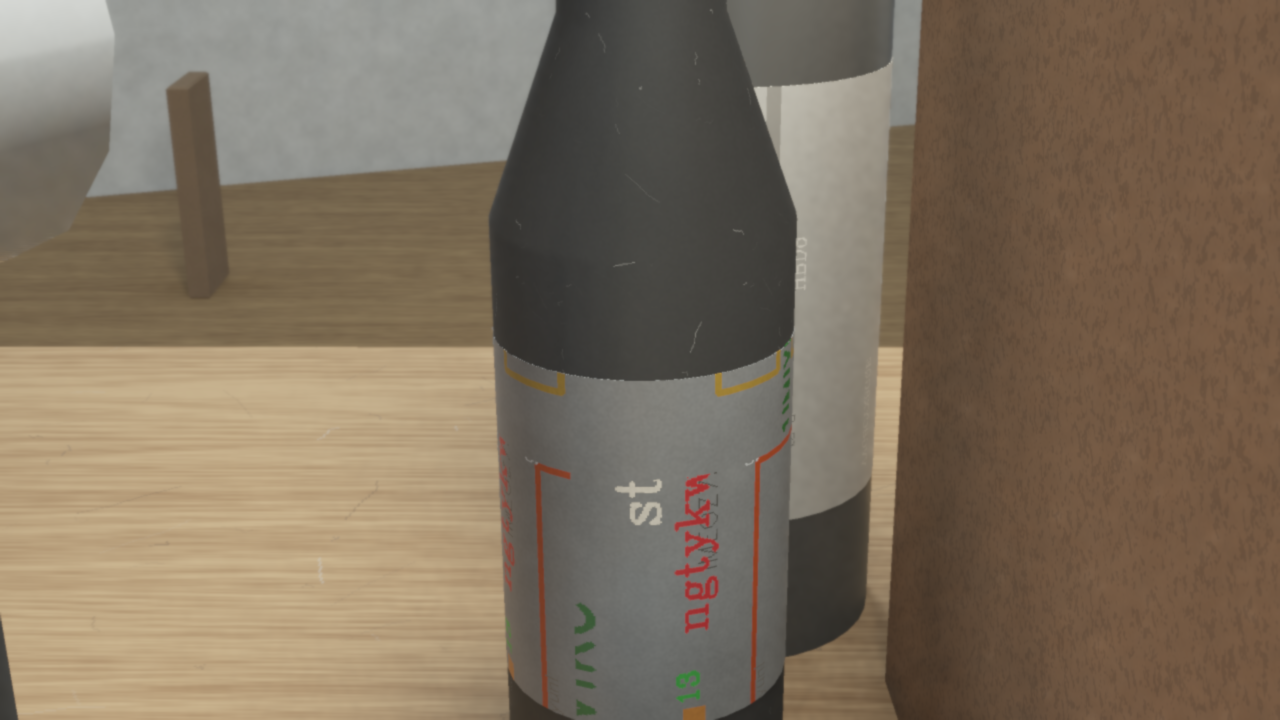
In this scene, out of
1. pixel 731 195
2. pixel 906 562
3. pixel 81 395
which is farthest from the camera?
pixel 81 395

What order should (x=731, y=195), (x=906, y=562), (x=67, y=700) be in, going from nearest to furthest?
(x=731, y=195), (x=906, y=562), (x=67, y=700)

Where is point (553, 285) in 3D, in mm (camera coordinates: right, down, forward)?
(-16, -14, 301)

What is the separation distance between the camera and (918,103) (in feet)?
1.188

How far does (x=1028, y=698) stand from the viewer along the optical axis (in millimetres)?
284

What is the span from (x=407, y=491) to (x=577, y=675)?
0.204 metres

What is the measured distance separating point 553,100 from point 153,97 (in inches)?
141.90

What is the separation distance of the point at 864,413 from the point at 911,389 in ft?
0.151

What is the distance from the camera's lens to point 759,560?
0.327m

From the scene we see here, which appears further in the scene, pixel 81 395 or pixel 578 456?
pixel 81 395

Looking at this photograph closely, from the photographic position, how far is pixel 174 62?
12.093 feet

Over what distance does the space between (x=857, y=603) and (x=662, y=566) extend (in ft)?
0.462

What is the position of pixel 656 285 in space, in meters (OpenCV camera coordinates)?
(0.003, -0.013, 0.295)

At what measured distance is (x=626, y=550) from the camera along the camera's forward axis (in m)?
0.315

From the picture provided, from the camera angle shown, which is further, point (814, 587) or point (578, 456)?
point (814, 587)

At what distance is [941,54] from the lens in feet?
1.111

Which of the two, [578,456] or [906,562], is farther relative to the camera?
[906,562]

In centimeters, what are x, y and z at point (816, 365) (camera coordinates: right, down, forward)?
(4.3, 0.1, 40.2)

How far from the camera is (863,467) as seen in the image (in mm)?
428

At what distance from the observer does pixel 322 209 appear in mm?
3620

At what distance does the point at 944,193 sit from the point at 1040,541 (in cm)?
9.1

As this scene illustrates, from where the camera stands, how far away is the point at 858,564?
0.439 meters

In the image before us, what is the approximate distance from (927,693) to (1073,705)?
111mm
